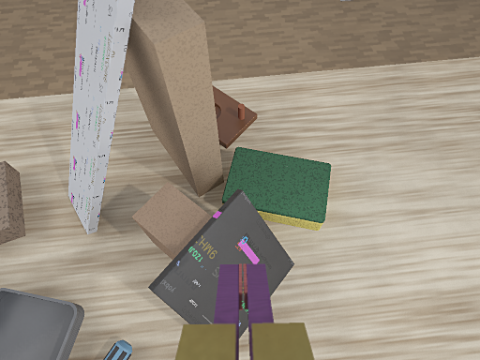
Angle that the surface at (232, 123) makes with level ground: 0 deg
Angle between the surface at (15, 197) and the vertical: 0 deg
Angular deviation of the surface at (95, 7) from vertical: 28 deg
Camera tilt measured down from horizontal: 62 deg
